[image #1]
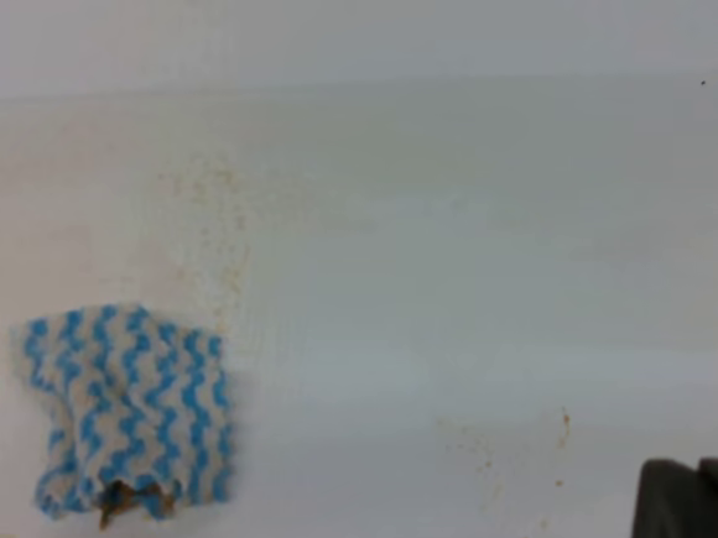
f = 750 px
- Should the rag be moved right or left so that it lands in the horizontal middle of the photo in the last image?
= right
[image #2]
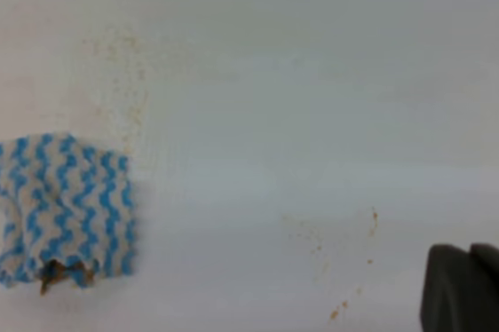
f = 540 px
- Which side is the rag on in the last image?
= left
